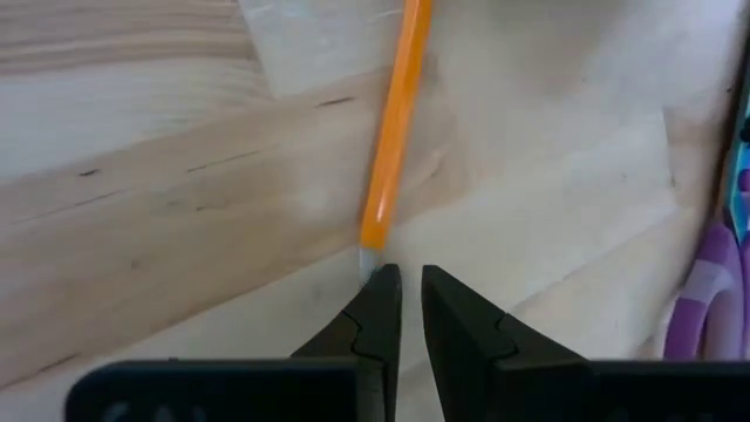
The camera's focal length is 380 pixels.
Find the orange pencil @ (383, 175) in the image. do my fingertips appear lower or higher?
The fingertips are lower in the image.
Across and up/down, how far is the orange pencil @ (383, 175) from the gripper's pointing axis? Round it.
Shift 1 cm left and 3 cm up.
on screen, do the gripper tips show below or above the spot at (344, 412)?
In the image, the gripper tips are above the spot at (344, 412).
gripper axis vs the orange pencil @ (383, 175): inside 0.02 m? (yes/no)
no
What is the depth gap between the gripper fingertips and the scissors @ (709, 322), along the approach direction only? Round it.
Roughly 4 cm ahead of the tips.
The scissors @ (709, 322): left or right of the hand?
The answer is right.
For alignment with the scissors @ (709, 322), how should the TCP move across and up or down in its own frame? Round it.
Shift 13 cm right and 5 cm down.
